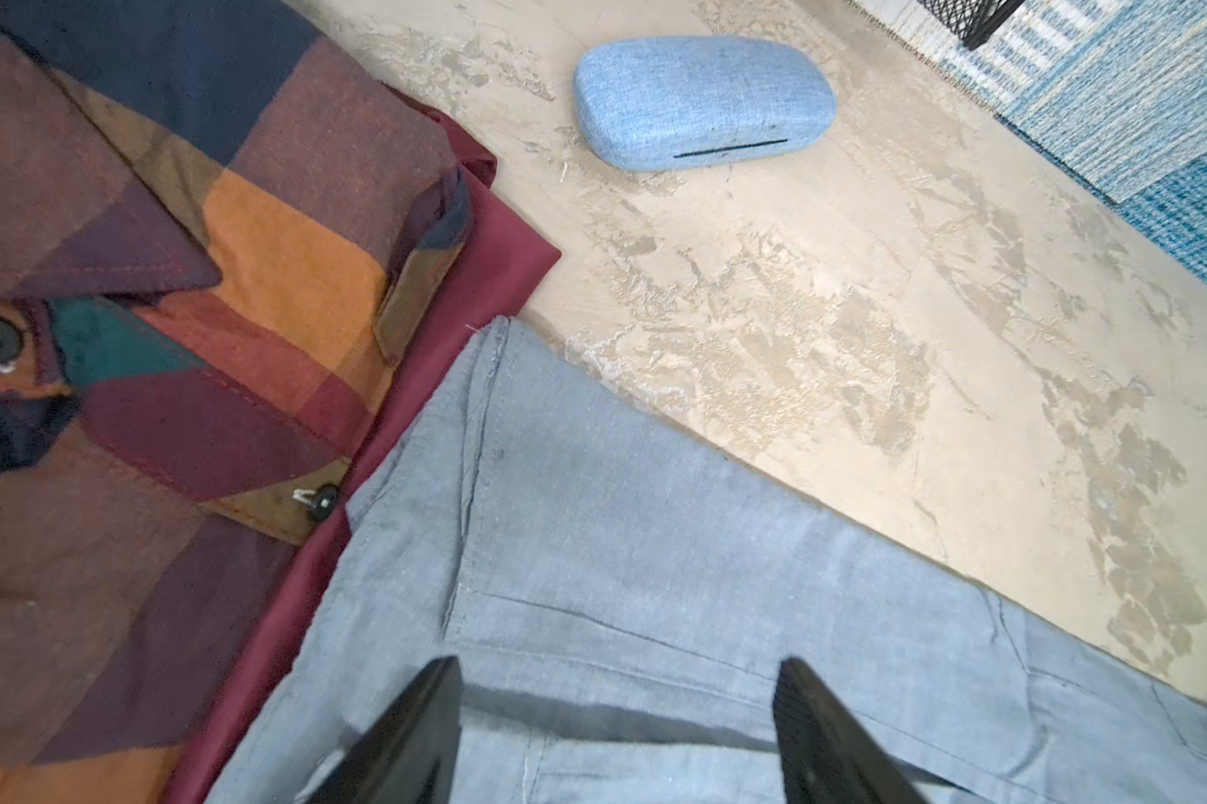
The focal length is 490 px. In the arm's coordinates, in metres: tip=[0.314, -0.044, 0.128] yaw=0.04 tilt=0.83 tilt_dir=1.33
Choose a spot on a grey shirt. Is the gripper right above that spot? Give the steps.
Grey shirt: at (626, 530)
Going straight down, the gripper lands at: (534, 638)
Error right in the picture: about 0.039 m
Error up in the picture: about 0.038 m
Picture right, in the arm's axes = (cos(yaw), sin(yaw)) = (cos(0.04), sin(0.04)) = (0.999, 0.040)
Picture up, in the arm's axes = (-sin(yaw), cos(yaw)) = (-0.040, 0.999)
Move = error right * picture right + error up * picture up = 0.039 * (0.999, 0.040) + 0.038 * (-0.040, 0.999) = (0.037, 0.040) m
New position = tip + move = (0.314, -0.044) + (0.037, 0.040) = (0.351, -0.004) m
Length of the move = sqrt(0.037^2 + 0.040^2) = 0.054 m
Lined up (within 0.02 m)? 0.054 >= 0.02, so no
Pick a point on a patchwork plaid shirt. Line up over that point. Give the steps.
Patchwork plaid shirt: at (171, 288)
Going straight down, the gripper lands at: (534, 638)
Error right in the picture: about -0.112 m
Error up in the picture: about 0.091 m
Picture right, in the arm's axes = (cos(yaw), sin(yaw)) = (cos(0.04), sin(0.04)) = (0.999, 0.040)
Picture up, in the arm's axes = (-sin(yaw), cos(yaw)) = (-0.040, 0.999)
Move = error right * picture right + error up * picture up = -0.112 * (0.999, 0.040) + 0.091 * (-0.040, 0.999) = (-0.116, 0.086) m
New position = tip + move = (0.314, -0.044) + (-0.116, 0.086) = (0.198, 0.042) m
Length of the move = sqrt((-0.116)^2 + 0.086^2) = 0.144 m
Lined up already (within 0.02 m)? 0.144 >= 0.02, so no
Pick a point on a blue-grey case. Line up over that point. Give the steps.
Blue-grey case: at (703, 99)
Going straight down, the gripper lands at: (534, 638)
Error right in the picture: about 0.072 m
Error up in the picture: about 0.238 m
Picture right, in the arm's axes = (cos(yaw), sin(yaw)) = (cos(0.04), sin(0.04)) = (0.999, 0.040)
Picture up, in the arm's axes = (-sin(yaw), cos(yaw)) = (-0.040, 0.999)
Move = error right * picture right + error up * picture up = 0.072 * (0.999, 0.040) + 0.238 * (-0.040, 0.999) = (0.062, 0.241) m
New position = tip + move = (0.314, -0.044) + (0.062, 0.241) = (0.376, 0.197) m
Length of the move = sqrt(0.062^2 + 0.241^2) = 0.249 m
Lined up already (within 0.02 m)? 0.249 >= 0.02, so no
